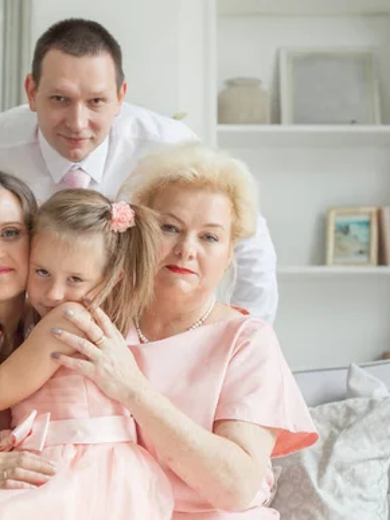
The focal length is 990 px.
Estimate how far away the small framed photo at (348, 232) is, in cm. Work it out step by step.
Endpoints: (351, 206), (351, 265)
True span ~ 25.0 cm
Apparent span = 265 - 206 = 59 px
Distance = focal length * true span / apparent span = 990 * 25.0 / 59 = 419.5 cm
